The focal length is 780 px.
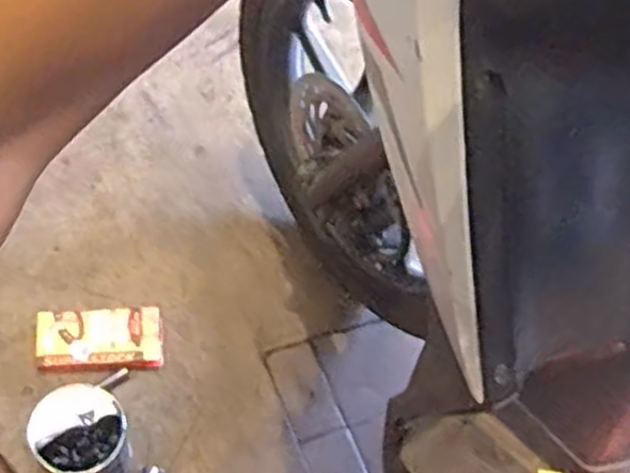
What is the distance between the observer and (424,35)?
1.306 feet

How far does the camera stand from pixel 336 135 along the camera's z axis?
892mm

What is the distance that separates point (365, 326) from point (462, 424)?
408 millimetres

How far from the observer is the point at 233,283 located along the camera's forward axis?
1.109m

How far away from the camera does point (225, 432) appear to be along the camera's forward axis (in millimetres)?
961

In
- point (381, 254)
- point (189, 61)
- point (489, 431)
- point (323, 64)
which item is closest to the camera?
point (489, 431)

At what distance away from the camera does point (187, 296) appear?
1.095 meters

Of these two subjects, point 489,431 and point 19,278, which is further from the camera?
point 19,278

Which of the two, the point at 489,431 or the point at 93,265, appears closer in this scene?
the point at 489,431

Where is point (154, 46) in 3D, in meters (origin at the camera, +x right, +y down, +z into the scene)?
(-0.045, -0.052, 0.214)

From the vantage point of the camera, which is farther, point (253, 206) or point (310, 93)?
point (253, 206)

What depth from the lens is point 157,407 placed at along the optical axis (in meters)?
0.965

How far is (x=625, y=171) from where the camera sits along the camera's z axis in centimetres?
44.9

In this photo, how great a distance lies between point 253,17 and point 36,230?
437mm

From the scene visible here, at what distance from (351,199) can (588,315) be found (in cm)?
36.3

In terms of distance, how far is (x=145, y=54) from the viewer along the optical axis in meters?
0.216

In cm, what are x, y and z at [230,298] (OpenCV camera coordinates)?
(-12.2, 8.8, 109.6)

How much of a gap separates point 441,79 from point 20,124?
255 mm

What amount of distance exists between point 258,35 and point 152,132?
1.106 ft

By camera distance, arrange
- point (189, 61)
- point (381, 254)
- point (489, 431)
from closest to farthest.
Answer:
point (489, 431), point (381, 254), point (189, 61)

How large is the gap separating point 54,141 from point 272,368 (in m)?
0.826

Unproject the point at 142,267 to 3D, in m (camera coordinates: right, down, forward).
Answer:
(-0.251, 0.044, 1.108)

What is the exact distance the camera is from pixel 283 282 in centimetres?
111.5
